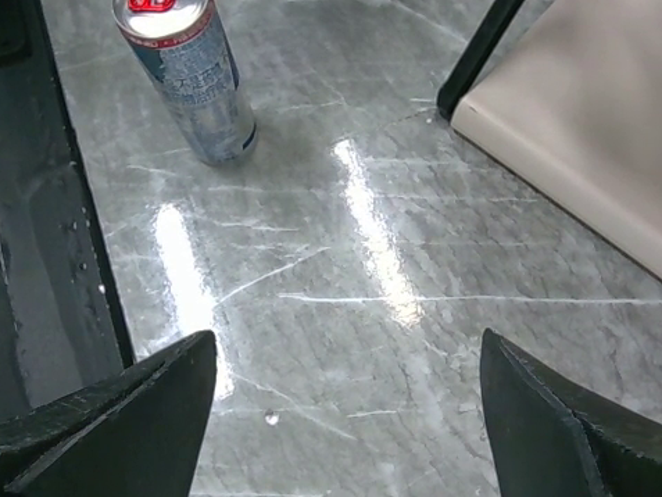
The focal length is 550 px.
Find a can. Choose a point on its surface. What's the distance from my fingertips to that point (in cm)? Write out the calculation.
Where the fingertips would meet: pixel (344, 345), depth ≈ 14.9 cm
Can: pixel (164, 3), depth ≈ 28.5 cm
Forward = object depth - fingertip depth = 28.5 - 14.9 = 13.6 cm
Right of the fingertips ≈ -10.0 cm
Down from the fingertips ≈ -16.3 cm
Total distance = √(forward² + right² + down²) = √(13.6² + (-10.0)² + (-16.3)²) = 23.5 cm
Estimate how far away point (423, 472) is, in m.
0.341
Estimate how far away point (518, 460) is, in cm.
10.9
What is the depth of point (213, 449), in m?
0.346
